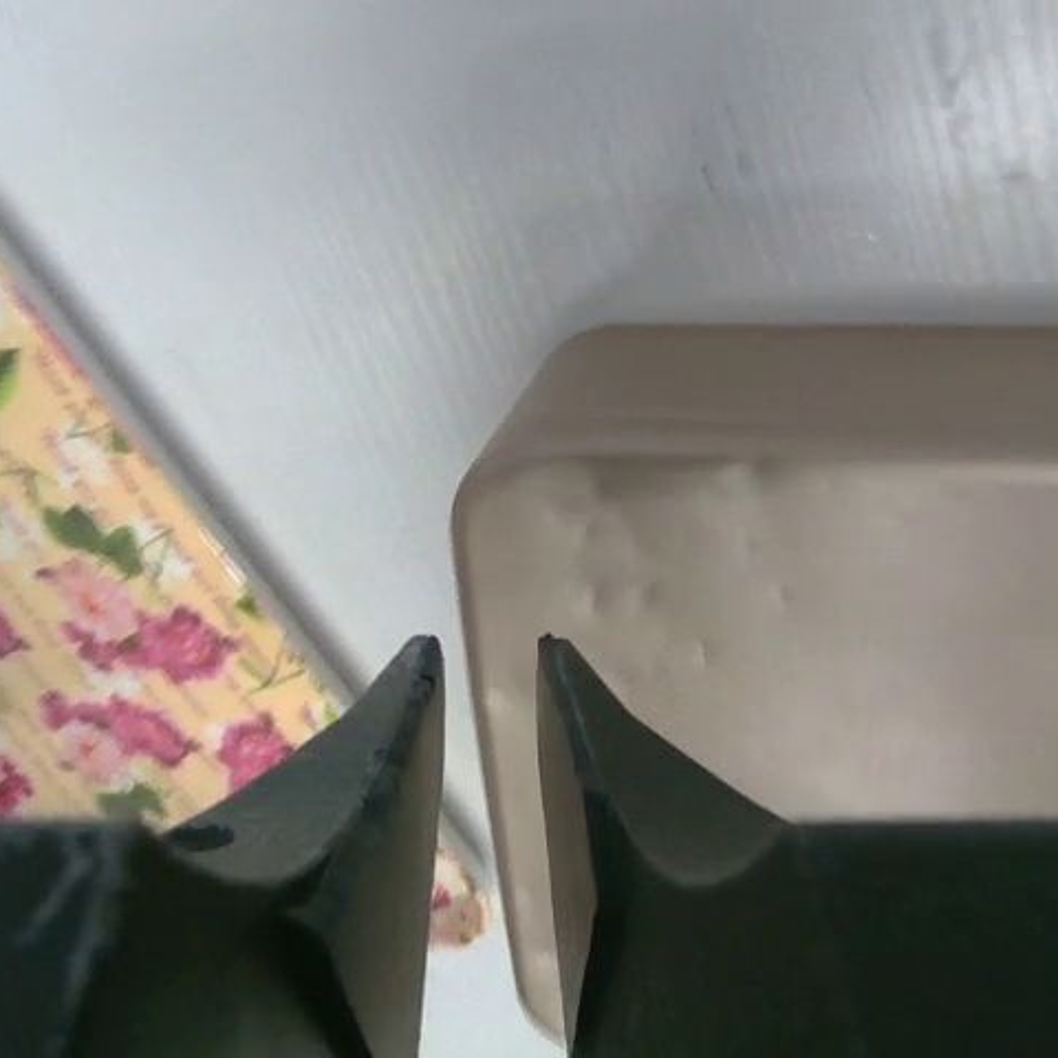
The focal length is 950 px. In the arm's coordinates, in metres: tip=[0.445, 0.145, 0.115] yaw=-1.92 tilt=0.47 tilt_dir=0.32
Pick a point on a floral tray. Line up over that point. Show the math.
Floral tray: pixel (40, 578)
Going straight down, the gripper lands at: (538, 562)
Gap right in the picture: about -0.182 m
Gap up in the picture: about -0.074 m
Picture right, in the arm's axes = (cos(yaw), sin(yaw)) = (cos(-1.92), sin(-1.92)) = (-0.342, -0.940)
Picture up, in the arm's axes = (-sin(yaw), cos(yaw)) = (0.940, -0.342)
Move = gap right * picture right + gap up * picture up = -0.182 * (-0.342, -0.940) + (-0.074) * (0.940, -0.342) = (-0.007, 0.196) m
New position = tip + move = (0.445, 0.145) + (-0.007, 0.196) = (0.438, 0.341) m
Distance to move = sqrt((-0.007)^2 + 0.196^2) = 0.196 m
Lined up before the move (within 0.02 m)? 0.196 >= 0.02, so no
